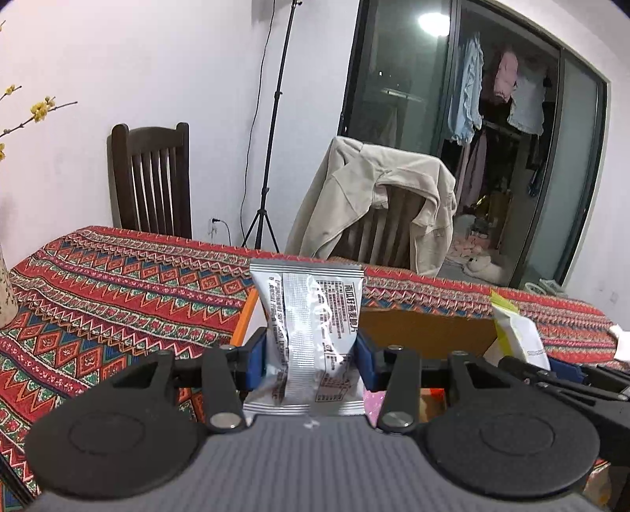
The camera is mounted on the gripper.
Operator: What depth would a depth sensor at the camera report for the silver snack packet at column 311, row 311 (metres)? Answer in a sentence.
Robot: The scene depth at the silver snack packet at column 311, row 311 is 0.140 m.
Operator: I'd like the distance from the camera to the open cardboard box at column 425, row 329. Answer in metres. Answer in a sentence.
Robot: The depth of the open cardboard box at column 425, row 329 is 0.322 m.
Operator: camera to point column 104, row 228 distance pls
Answer in metres. Answer in a sentence.
Robot: The depth of point column 104, row 228 is 0.528 m.
Operator: So how much further back is point column 131, row 326 than point column 320, row 342, then (metres)? Answer in a sentence.
Robot: The extra depth of point column 131, row 326 over point column 320, row 342 is 0.170 m.
Operator: which is deeper point column 180, row 292 or point column 72, row 220
Answer in a sentence.
Robot: Measured from the camera, the farther of point column 180, row 292 and point column 72, row 220 is point column 72, row 220.
Operator: Note to self: check how much farther point column 222, row 212 is from the camera than point column 377, row 195. Answer in metres. Answer in a sentence.
Robot: Seen from the camera, point column 222, row 212 lies further off than point column 377, row 195 by about 0.437 m.
